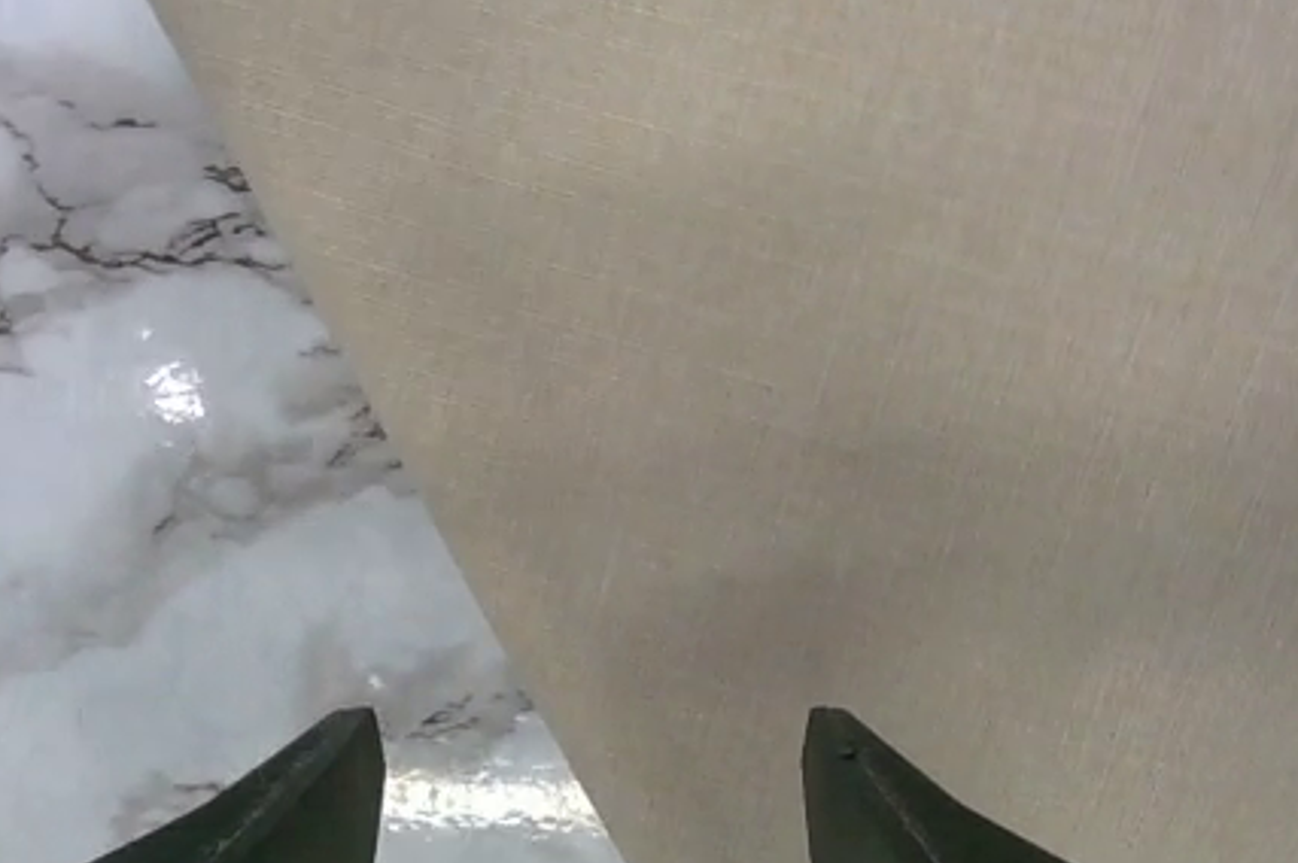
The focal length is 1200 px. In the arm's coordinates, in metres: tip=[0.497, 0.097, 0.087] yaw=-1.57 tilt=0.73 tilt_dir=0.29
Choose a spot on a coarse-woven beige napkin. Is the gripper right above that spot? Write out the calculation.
Coarse-woven beige napkin: pixel (989, 299)
Where the gripper would land: (696, 626)
Offset right in the image ≈ 0.049 m
Offset up in the image ≈ 0.056 m
Image right, in the arm's axes = (cos(yaw), sin(yaw)) = (cos(-1.57), sin(-1.57)) = (0.001, -1.000)
Image up, in the arm's axes = (-sin(yaw), cos(yaw)) = (1.000, 0.001)
Move = offset right × image right + offset up × image up = 0.049 × (0.001, -1.000) + 0.056 × (1.000, 0.001) = (0.056, -0.049) m
Target = tip + move = (0.497, 0.097) + (0.056, -0.049) = (0.553, 0.048) m
Length of the move = √(0.056² + (-0.049)²) = 0.074 m
Lined up (within 0.02 m)? 0.074 ≥ 0.02, so no
